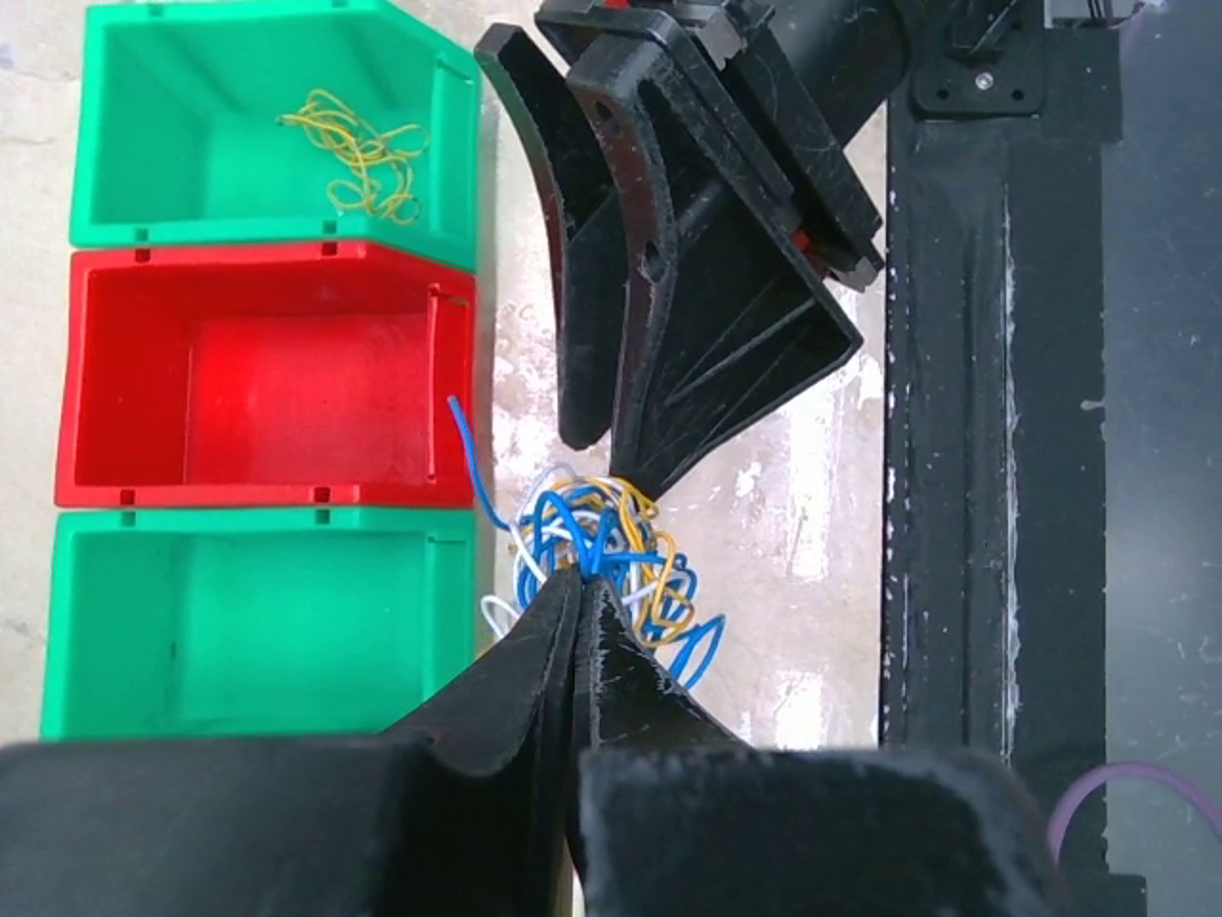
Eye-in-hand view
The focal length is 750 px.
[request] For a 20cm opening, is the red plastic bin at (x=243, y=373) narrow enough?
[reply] yes
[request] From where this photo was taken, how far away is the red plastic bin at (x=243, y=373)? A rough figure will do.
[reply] 16in
